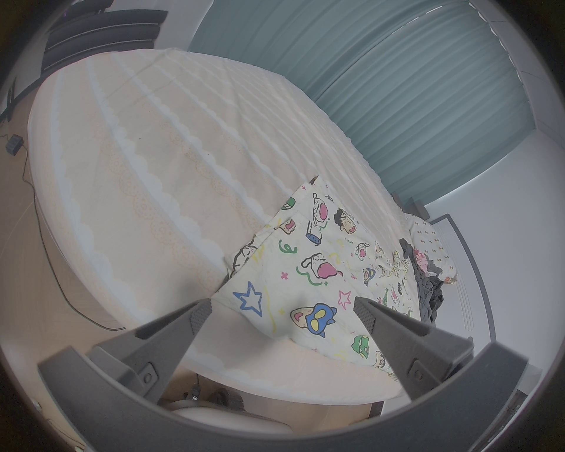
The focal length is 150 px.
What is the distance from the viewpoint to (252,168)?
0.689 ft

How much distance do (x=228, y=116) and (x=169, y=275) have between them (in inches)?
10.69

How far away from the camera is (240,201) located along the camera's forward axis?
0.17m

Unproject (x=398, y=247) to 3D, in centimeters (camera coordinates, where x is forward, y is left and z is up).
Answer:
(58.2, -52.8, -9.4)

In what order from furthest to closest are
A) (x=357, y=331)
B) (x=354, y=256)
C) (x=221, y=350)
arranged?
(x=354, y=256) > (x=357, y=331) > (x=221, y=350)

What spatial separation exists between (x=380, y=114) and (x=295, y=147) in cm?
139.3

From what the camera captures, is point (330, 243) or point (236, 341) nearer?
point (236, 341)

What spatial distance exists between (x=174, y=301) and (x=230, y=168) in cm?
16.1

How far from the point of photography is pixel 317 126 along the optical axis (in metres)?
0.58

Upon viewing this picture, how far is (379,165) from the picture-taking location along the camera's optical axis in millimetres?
1370

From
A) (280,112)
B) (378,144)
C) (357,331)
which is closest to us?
(357,331)

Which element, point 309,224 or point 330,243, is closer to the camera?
point 309,224

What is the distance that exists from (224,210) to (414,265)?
3.291 feet

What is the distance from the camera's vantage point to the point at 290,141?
0.33 metres

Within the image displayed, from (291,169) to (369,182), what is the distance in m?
0.62

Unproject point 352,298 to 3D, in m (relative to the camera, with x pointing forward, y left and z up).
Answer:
(0.175, -0.091, -0.093)

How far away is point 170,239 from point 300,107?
0.76m

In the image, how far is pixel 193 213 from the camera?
130mm

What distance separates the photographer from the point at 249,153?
0.22 m

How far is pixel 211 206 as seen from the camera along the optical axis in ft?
0.48

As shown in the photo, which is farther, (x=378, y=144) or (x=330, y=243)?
(x=378, y=144)

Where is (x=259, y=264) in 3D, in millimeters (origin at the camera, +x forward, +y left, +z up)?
(139, 20, -36)

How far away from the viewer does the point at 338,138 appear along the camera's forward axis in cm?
74.7
